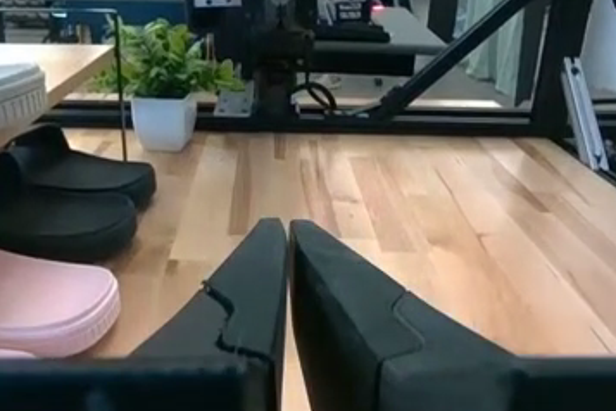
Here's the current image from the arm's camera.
Horizontal position check: is the black slide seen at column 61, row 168 right or left of the white pot seen at column 164, row 116 in the image?

left

Does the white pot seen at column 164, row 116 exceed the width that fits between gripper fingers opened to 20 cm?

No

